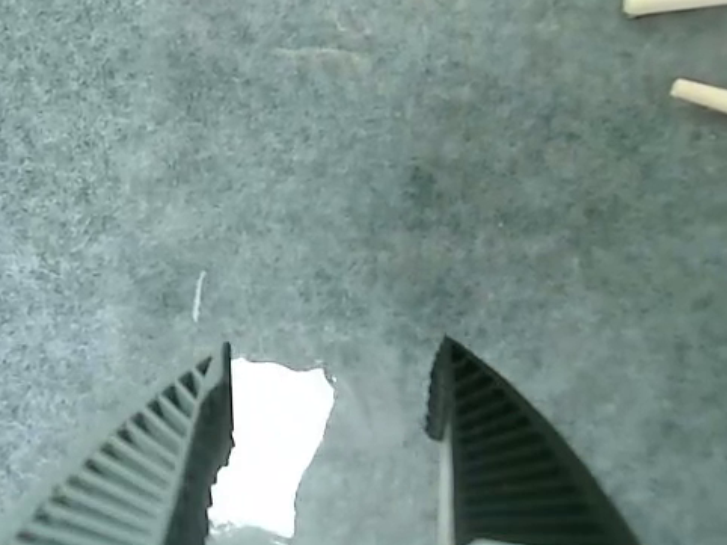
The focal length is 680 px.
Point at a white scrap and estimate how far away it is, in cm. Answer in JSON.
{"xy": [272, 443], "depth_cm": 18.6}
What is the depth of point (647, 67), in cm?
16.3
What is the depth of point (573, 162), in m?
0.167
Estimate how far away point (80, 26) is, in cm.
18.7
